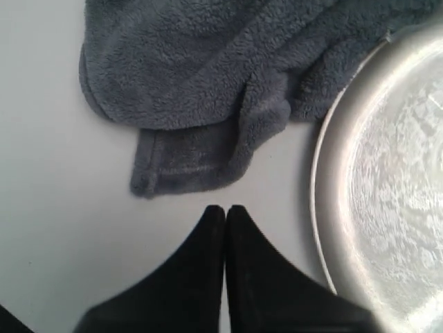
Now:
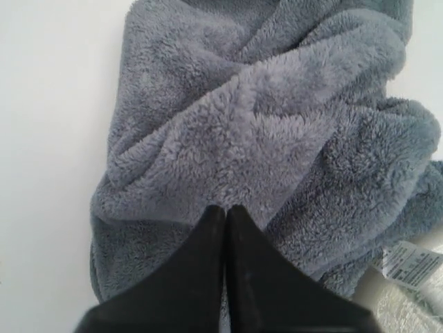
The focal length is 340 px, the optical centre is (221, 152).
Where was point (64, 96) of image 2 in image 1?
out of view
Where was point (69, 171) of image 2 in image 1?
out of view
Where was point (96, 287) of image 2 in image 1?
[86, 81]
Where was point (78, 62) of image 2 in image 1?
out of view
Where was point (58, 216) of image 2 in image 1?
[52, 41]
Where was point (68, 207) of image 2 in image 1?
[64, 31]
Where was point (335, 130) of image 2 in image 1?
out of view
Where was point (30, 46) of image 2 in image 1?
out of view
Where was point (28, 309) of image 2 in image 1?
[10, 133]
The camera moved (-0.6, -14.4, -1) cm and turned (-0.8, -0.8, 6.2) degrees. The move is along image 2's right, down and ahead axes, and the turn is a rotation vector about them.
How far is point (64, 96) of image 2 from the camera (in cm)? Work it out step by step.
Same point in image 1: out of view, so can't triangulate
Depth ≈ 32.3 cm
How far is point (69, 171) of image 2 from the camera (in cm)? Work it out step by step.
Same point in image 1: out of view, so can't triangulate
Depth ≈ 31.4 cm
